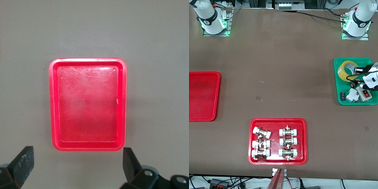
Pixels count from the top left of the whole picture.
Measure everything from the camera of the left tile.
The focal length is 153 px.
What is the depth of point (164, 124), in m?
0.564
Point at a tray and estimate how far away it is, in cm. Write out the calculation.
Position in the image: (87, 104)
Edge pixels: (87, 58), (87, 150)
Span in pixels = 150 − 58 = 92 px
Real span ≈ 33.0 cm
Distance from the camera = focal length × real span ÷ span in pixels = 153 × 33.0 ÷ 92 = 54.9 cm
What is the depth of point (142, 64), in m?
0.538
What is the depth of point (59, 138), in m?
0.571
